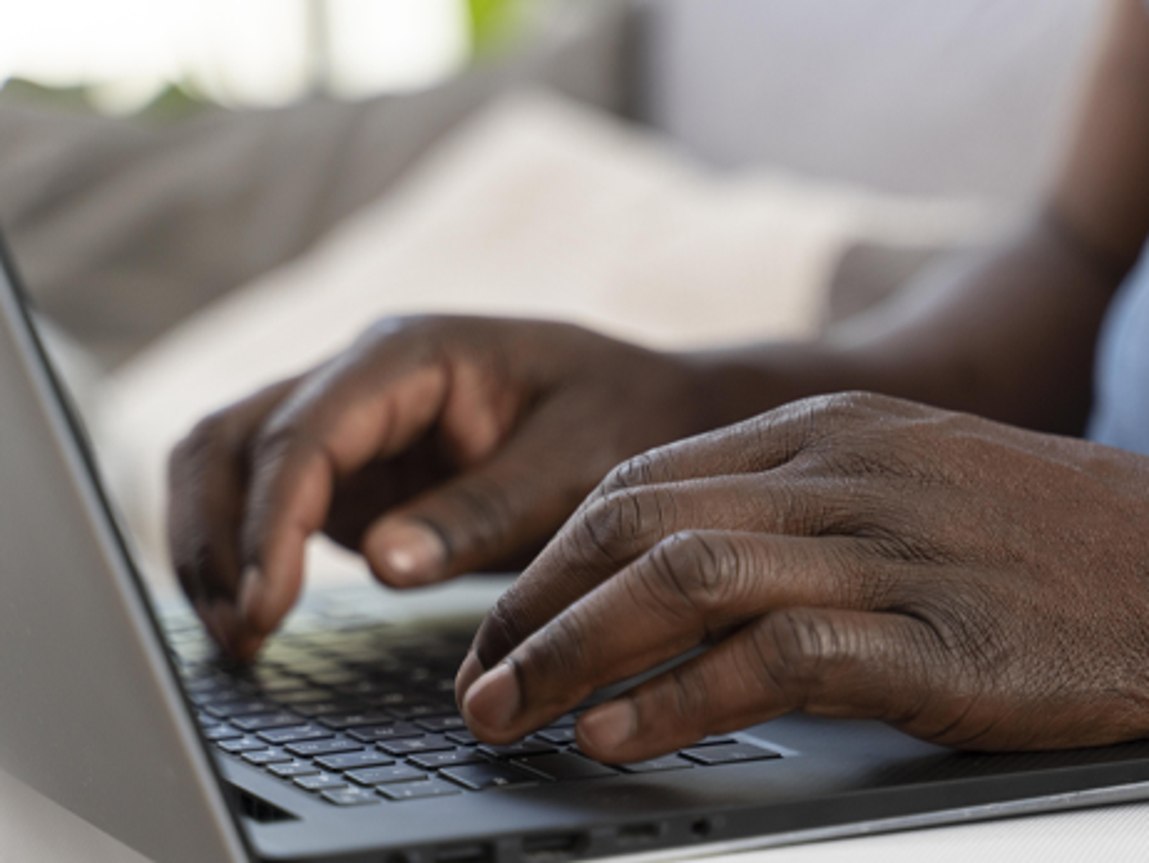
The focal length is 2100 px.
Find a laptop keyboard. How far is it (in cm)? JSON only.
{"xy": [384, 717], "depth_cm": 41.9}
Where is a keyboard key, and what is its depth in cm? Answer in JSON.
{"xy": [729, 754], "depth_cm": 38.8}
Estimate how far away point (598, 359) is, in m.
0.532
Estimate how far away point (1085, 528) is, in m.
0.391
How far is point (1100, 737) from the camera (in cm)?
38.8
